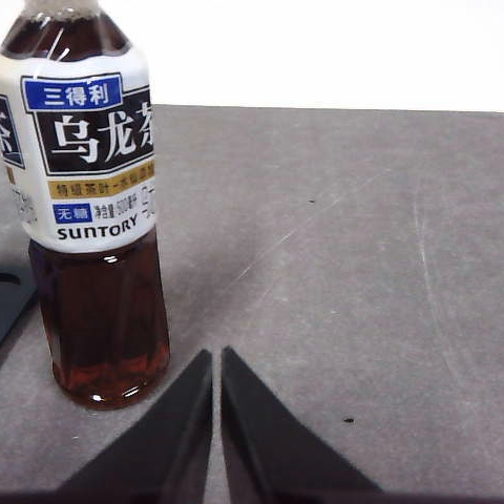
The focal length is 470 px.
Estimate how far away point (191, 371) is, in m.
0.107
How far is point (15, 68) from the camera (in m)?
0.158
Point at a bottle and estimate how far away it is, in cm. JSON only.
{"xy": [69, 84], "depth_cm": 15.8}
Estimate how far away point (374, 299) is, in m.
0.320
